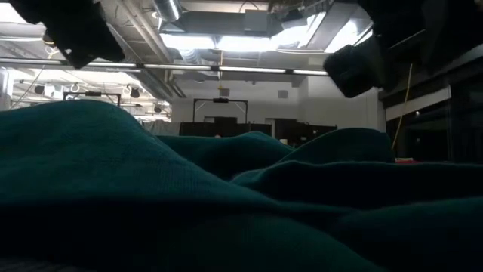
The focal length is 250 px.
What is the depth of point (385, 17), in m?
0.274
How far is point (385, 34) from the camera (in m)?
0.266
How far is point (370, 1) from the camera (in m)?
0.259
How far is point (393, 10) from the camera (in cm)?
26.7
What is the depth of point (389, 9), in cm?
26.2
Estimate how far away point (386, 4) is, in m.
0.258
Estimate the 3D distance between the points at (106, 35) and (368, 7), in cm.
26.7
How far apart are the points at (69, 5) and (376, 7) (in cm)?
30.0
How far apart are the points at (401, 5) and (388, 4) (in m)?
0.013
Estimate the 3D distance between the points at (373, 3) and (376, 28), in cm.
2.7
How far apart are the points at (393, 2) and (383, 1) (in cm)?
1.0
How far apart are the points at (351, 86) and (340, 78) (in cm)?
2.3
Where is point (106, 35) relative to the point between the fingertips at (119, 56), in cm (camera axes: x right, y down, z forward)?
-0.8, -1.6, -0.9
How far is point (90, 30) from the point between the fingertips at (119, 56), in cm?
3.0
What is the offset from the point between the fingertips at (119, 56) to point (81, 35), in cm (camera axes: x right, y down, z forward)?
-2.5, -1.3, -1.6
